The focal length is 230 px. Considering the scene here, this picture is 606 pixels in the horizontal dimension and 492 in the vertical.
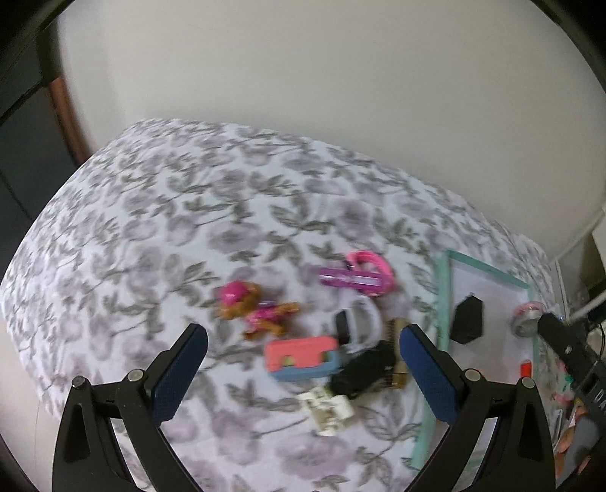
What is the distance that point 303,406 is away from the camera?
203 millimetres

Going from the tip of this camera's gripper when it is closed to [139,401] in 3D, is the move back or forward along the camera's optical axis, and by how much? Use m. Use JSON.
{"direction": "back", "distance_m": 0.080}

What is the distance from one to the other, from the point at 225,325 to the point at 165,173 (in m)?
0.317

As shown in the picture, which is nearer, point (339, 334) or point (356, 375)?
point (356, 375)

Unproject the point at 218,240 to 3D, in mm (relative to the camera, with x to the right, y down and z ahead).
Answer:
(-111, -26, 296)

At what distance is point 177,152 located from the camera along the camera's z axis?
0.400 m

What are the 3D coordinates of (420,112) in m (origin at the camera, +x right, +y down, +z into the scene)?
(0.221, -0.274, 0.328)

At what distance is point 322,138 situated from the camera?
1.468 feet

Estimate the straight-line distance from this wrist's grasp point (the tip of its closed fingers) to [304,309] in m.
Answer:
0.130

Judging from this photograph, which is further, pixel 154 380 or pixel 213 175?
pixel 213 175

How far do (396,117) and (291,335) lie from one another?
416 mm

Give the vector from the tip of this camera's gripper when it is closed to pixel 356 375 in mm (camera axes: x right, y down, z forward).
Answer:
(54, 78, 74)

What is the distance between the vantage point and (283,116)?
43.5 cm

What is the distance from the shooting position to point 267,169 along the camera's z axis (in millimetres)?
379

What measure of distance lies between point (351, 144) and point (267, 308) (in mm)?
378

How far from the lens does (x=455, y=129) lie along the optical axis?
31.8cm

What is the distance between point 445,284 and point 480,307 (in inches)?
2.35

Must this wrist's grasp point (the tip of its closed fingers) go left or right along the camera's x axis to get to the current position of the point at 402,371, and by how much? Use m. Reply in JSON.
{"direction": "right", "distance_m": 0.105}

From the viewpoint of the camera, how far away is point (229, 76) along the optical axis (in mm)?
386

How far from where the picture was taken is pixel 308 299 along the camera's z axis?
0.869 feet

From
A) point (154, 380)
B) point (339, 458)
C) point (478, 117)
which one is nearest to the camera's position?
point (154, 380)

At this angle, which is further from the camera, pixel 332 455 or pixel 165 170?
pixel 165 170

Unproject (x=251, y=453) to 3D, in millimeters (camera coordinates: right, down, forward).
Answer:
(-51, 194, 169)

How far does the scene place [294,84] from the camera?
0.372m

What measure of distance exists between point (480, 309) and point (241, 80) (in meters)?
0.607

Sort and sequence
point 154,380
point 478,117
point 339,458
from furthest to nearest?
point 478,117 → point 339,458 → point 154,380
